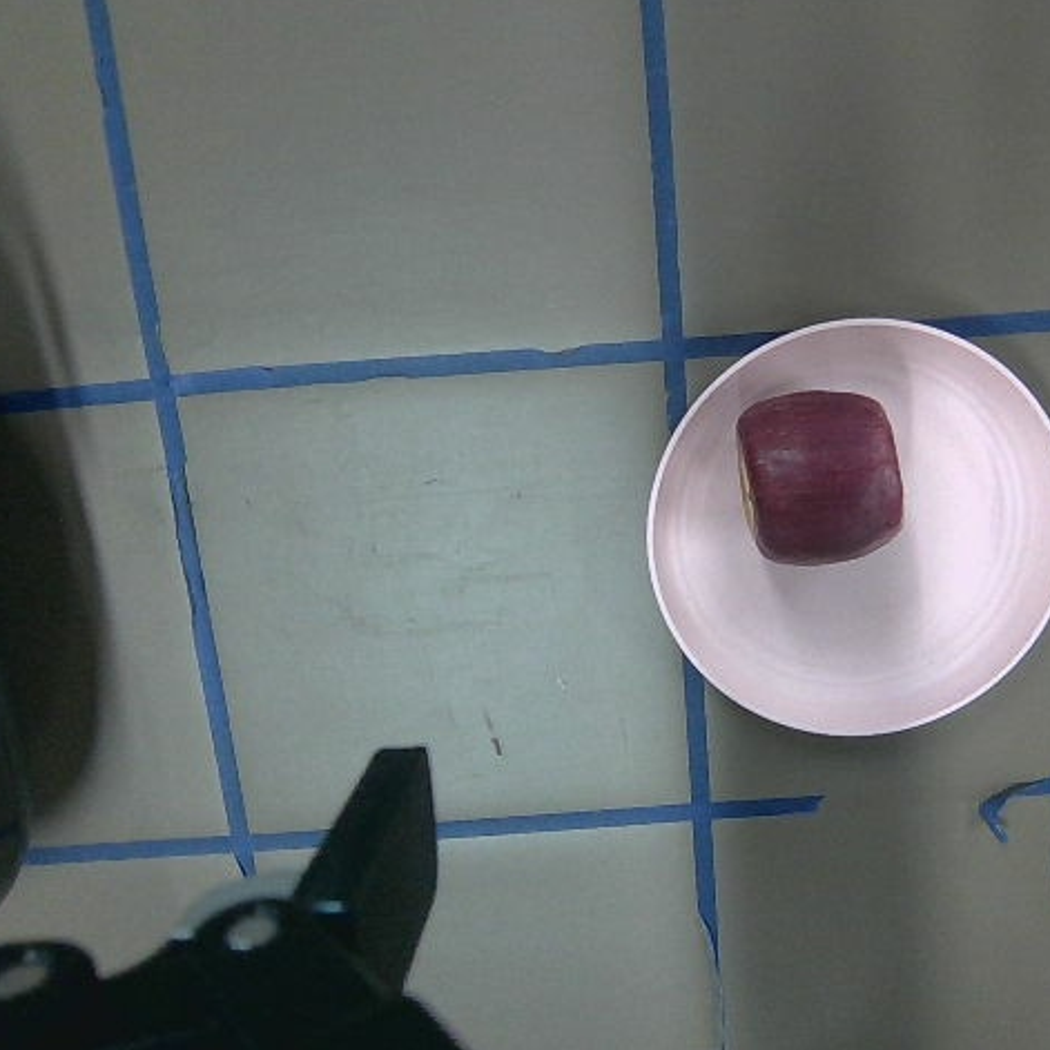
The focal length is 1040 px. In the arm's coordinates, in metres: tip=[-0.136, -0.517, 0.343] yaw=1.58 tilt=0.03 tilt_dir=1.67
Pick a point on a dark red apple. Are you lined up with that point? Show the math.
Dark red apple: at (821, 487)
Where the gripper would land: (687, 459)
Error right in the picture ≈ 0.052 m
Error up in the picture ≈ -0.002 m
Picture right, in the arm's axes = (cos(yaw), sin(yaw)) = (cos(1.58), sin(1.58)) = (-0.009, 1.000)
Picture up, in the arm's axes = (-sin(yaw), cos(yaw)) = (-1.000, -0.009)
Move = error right × picture right + error up × picture up = 0.052 × (-0.009, 1.000) + (-0.002) × (-1.000, -0.009) = (0.002, 0.052) m
Target = tip + move = (-0.136, -0.517) + (0.002, 0.052) = (-0.134, -0.465) m
Distance to move = √(0.002² + 0.052²) = 0.052 m
Lined up (within 0.02 m)? 0.052 ≥ 0.02, so no
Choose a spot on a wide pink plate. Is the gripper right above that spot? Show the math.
Wide pink plate: at (881, 643)
Where the gripper would land: (687, 459)
Error right in the picture ≈ 0.095 m
Error up in the picture ≈ -0.095 m
Picture right, in the arm's axes = (cos(yaw), sin(yaw)) = (cos(1.58), sin(1.58)) = (-0.009, 1.000)
Picture up, in the arm's axes = (-sin(yaw), cos(yaw)) = (-1.000, -0.009)
Move = error right × picture right + error up × picture up = 0.095 × (-0.009, 1.000) + (-0.095) × (-1.000, -0.009) = (0.094, 0.096) m
Target = tip + move = (-0.136, -0.517) + (0.094, 0.096) = (-0.042, -0.421) m
Distance to move = √(0.094² + 0.096²) = 0.134 m
Lined up (within 0.02 m)? 0.134 ≥ 0.02, so no
